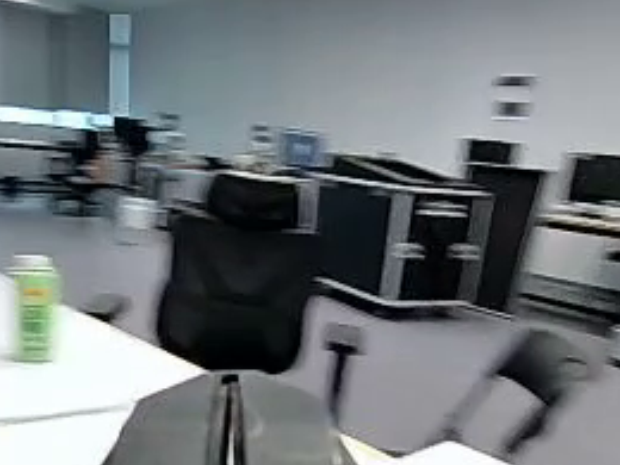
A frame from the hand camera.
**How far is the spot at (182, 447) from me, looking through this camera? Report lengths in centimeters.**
7.2 cm.

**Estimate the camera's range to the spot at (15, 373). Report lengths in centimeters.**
85.0 cm.

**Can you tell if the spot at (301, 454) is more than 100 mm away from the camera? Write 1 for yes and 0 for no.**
0

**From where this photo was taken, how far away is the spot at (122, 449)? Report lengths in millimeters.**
71 mm.

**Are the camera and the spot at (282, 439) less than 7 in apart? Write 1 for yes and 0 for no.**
1

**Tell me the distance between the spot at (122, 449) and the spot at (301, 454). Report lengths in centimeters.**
1.9 cm.

